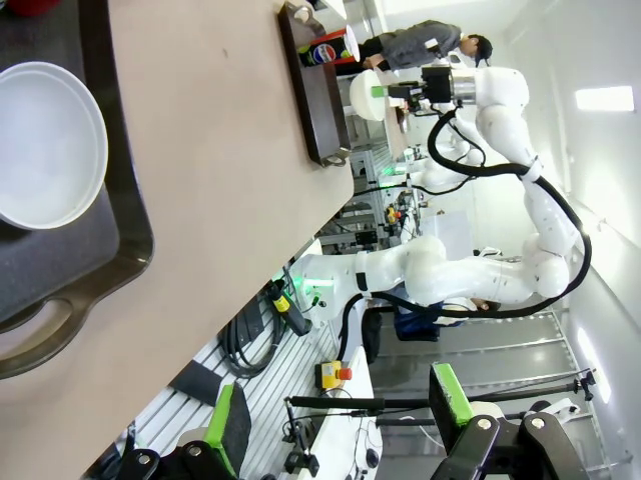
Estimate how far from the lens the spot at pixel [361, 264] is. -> The estimated depth of the spot at pixel [361, 264] from the camera is 1040 mm.
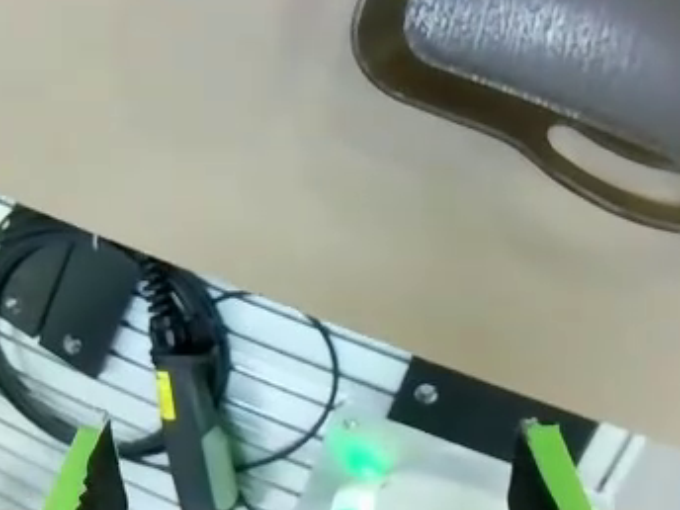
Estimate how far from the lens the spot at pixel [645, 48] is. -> The estimated depth of the spot at pixel [645, 48] from the camera is 314 mm.
